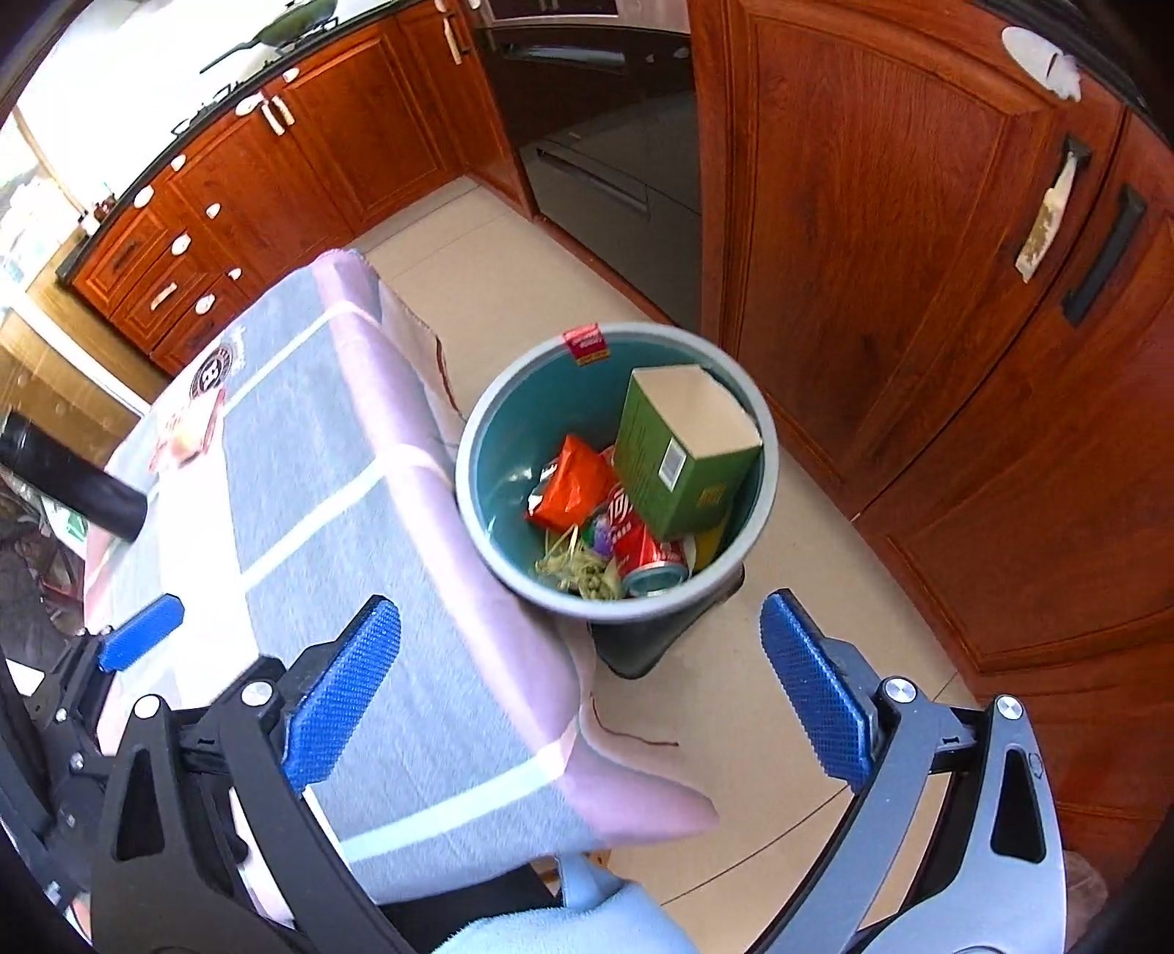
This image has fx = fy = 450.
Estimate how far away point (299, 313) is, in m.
0.39
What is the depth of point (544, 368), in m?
0.37
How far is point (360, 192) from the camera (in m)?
1.08
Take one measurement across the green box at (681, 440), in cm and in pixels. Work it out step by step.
True span ≈ 12.9 cm
Edge pixels: (645, 368), (721, 519)
Span in the image = √((721 − 645)² + (519 − 368)²) = 169 px
